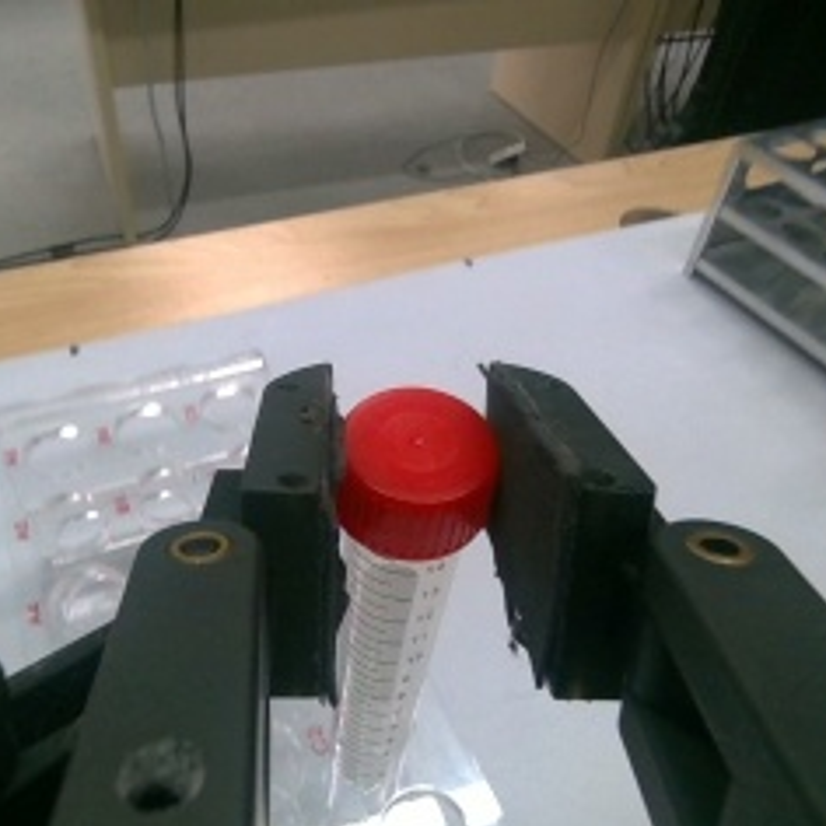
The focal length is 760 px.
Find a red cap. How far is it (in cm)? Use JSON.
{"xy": [418, 488], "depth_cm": 8.2}
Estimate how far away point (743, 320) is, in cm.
36.5
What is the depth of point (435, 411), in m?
0.091
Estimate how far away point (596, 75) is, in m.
1.736
